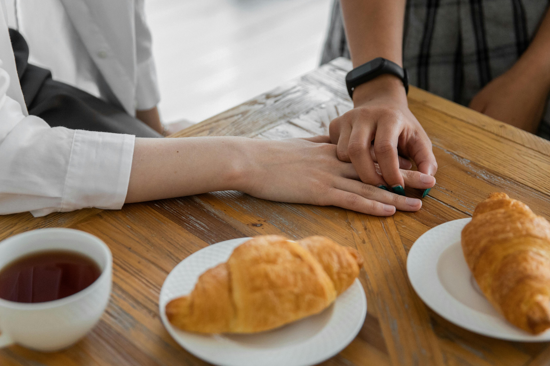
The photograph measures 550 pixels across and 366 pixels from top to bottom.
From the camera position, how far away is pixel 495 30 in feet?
3.70

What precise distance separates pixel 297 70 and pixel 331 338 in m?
2.38

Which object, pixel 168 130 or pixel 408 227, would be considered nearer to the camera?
pixel 408 227

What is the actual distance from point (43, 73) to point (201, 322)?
2.41 feet

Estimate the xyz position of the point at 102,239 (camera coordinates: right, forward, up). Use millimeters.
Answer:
(-209, 603, -69)

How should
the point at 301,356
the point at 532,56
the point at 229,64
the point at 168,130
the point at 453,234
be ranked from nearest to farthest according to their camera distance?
the point at 301,356 < the point at 453,234 < the point at 532,56 < the point at 168,130 < the point at 229,64

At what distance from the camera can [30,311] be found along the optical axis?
0.39 meters

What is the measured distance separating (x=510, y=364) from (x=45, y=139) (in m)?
0.59

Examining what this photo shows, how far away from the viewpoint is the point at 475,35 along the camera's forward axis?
1.14m

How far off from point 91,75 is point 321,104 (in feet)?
1.90

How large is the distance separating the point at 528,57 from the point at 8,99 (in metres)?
1.00

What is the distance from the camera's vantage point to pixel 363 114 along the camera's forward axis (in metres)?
0.78

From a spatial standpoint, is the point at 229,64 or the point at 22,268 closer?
the point at 22,268

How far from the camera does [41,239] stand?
46 centimetres

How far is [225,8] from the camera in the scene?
325 cm

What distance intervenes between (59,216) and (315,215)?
33cm

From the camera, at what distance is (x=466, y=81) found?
1.19m

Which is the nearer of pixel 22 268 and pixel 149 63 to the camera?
pixel 22 268

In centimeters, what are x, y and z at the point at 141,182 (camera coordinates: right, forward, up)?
(-18, 66, 0)

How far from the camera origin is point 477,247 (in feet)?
1.68

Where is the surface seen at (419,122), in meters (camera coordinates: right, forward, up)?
(0.25, 0.87, 0.11)

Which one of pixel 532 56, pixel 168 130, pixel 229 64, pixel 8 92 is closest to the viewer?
pixel 8 92

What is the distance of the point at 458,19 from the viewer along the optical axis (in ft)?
3.74
